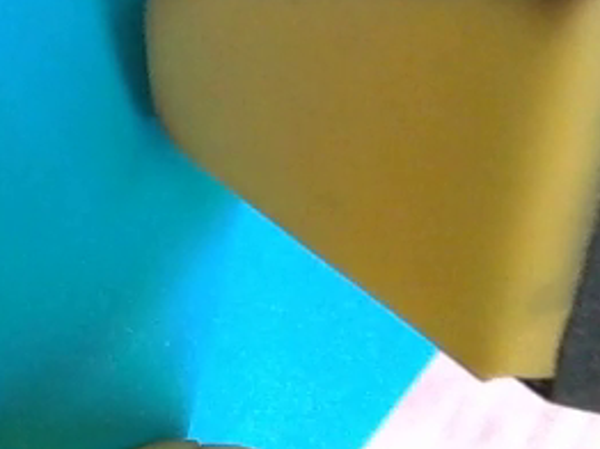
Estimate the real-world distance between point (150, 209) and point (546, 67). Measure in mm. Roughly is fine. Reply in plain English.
About 42 millimetres.
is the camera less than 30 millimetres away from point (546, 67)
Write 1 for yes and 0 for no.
0
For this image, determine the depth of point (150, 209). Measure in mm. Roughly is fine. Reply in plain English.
The depth is 83 millimetres.
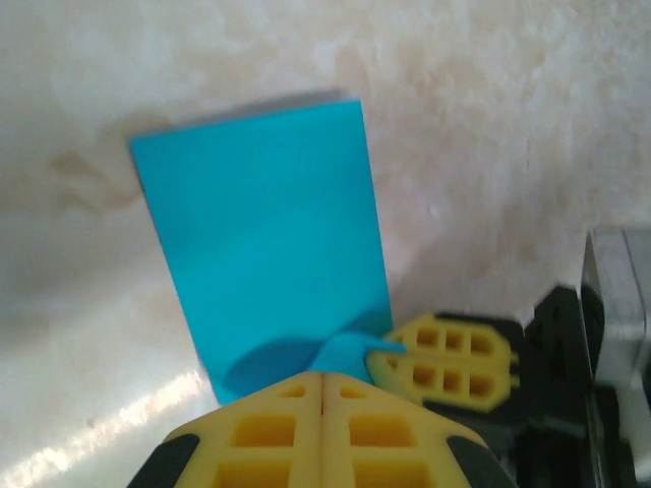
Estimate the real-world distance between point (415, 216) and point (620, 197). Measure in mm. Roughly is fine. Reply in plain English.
About 341 millimetres.
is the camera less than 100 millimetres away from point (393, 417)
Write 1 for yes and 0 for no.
1
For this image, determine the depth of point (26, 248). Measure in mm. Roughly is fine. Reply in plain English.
The depth is 113 millimetres.
